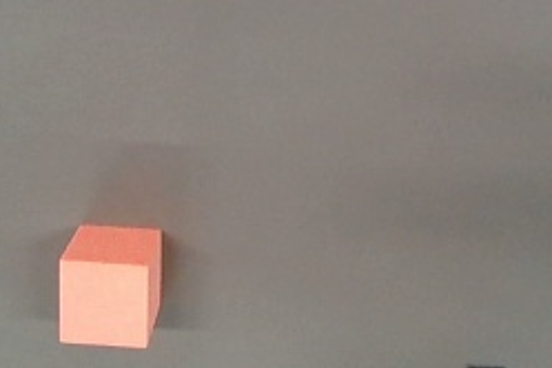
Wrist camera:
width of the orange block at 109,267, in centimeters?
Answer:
approximately 7 cm
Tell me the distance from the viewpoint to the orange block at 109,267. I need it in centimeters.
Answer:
approximately 58 cm
